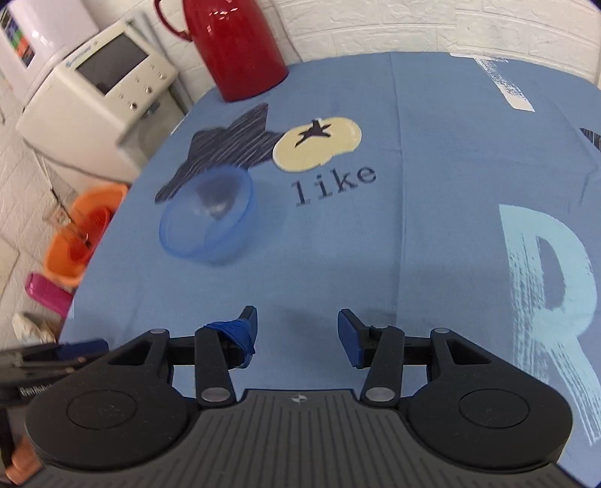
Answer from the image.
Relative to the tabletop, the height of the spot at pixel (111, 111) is 11.4 centimeters.
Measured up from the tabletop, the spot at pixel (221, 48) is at 10.6 centimeters.
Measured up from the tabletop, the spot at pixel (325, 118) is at 0.0 centimeters.
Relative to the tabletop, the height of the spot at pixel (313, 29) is 6.7 centimeters.
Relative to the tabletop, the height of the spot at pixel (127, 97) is 11.0 centimeters.
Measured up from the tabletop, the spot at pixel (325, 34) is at 5.2 centimeters.
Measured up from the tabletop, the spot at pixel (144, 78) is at 11.6 centimeters.
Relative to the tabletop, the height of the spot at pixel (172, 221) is 3.7 centimeters.
